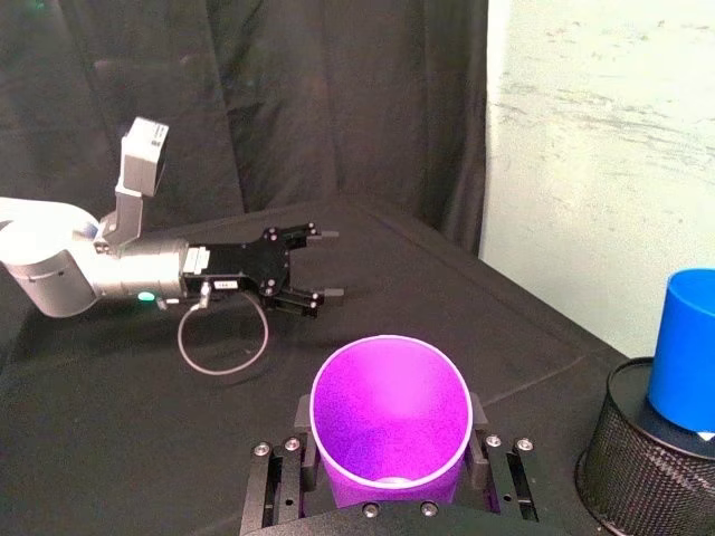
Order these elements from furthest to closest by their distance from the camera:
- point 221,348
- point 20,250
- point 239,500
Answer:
point 221,348, point 20,250, point 239,500

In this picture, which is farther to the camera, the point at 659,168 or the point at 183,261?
the point at 659,168

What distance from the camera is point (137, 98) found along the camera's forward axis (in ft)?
2.258

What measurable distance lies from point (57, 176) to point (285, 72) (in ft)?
1.345

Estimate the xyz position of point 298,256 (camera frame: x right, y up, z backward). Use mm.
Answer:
(-88, 19, -675)

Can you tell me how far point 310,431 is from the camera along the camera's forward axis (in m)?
0.147

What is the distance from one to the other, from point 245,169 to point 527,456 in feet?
2.504

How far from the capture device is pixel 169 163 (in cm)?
74.7

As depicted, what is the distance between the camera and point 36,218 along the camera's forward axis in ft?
1.294

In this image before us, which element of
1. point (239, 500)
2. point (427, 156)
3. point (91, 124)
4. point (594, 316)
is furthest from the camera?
point (427, 156)

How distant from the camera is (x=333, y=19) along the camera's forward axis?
755 mm

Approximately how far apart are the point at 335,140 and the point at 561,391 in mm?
617

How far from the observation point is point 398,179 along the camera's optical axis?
93.1cm

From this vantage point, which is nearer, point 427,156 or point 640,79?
point 640,79

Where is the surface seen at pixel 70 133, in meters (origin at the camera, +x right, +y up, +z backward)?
(-0.441, 0.209, -0.673)

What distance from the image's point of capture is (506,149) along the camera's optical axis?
927 millimetres

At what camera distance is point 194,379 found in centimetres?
45.0

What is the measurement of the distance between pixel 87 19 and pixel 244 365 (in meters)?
0.564

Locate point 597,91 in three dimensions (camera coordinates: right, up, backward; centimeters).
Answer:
(38.6, 28.6, -70.1)

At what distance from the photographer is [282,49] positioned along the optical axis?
75.1cm

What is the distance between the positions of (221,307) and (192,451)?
8.53 inches

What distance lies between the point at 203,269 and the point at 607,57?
67.5 centimetres
